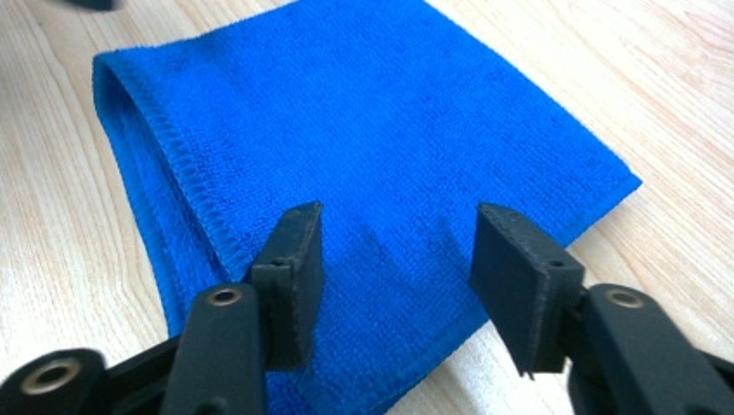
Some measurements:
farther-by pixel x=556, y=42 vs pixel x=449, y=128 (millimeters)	65
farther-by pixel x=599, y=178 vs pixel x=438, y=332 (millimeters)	26
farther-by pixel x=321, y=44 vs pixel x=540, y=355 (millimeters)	81
